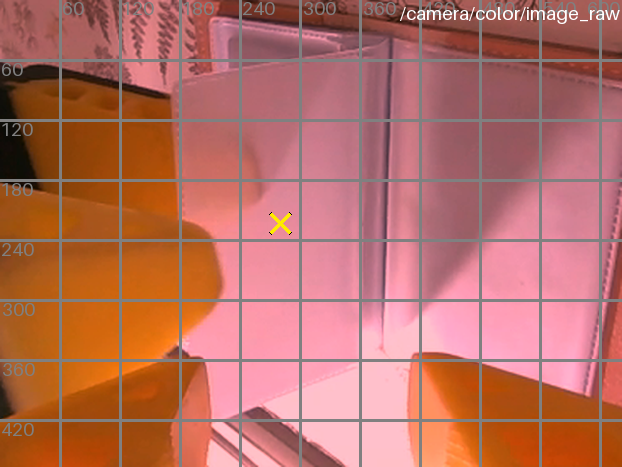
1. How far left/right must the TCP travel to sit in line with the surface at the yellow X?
0.6 cm to the left
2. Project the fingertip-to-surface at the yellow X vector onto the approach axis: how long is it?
6.8 cm
